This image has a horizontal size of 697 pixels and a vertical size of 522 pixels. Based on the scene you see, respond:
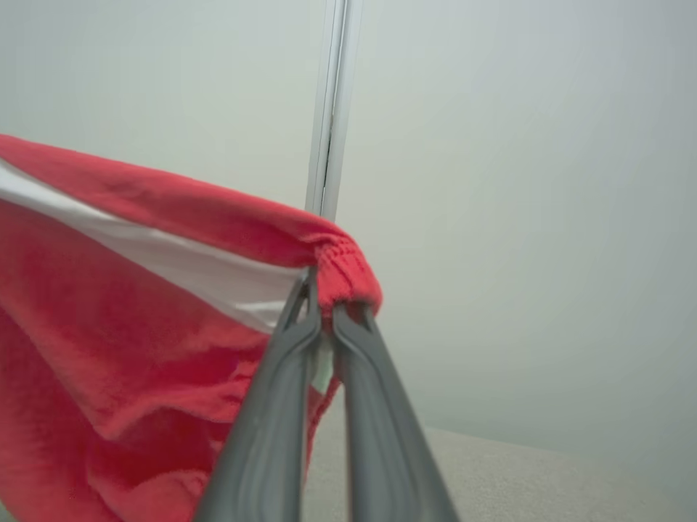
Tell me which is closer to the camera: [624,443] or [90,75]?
[624,443]

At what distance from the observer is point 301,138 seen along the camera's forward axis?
2.442ft

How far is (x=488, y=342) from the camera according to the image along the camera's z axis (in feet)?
2.446

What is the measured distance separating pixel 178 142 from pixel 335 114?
362mm

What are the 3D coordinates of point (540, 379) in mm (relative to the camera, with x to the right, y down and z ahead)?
(391, 241, 738)

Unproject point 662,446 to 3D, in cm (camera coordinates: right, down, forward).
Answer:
(63.2, 37.4, 71.5)

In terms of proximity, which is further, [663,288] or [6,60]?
[6,60]

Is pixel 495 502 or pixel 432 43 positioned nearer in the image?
pixel 495 502

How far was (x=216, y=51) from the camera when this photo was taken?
73.9 cm

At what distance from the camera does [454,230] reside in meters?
0.723

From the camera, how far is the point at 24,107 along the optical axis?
822mm

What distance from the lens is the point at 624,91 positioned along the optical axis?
2.078ft

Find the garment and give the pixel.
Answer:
[84,304]

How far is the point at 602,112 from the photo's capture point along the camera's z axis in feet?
2.116

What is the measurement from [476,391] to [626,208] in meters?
0.455

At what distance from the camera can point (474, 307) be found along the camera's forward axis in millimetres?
740

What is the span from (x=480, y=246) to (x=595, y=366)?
0.330 meters

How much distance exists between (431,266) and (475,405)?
31.6 cm
